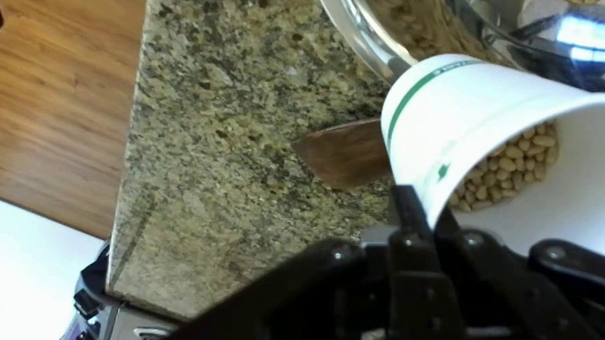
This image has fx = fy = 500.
Input: How far away from the viewer does the spatula sit?
Output: Roughly 40.9 cm
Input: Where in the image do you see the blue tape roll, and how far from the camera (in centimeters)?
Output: I don't see a blue tape roll.
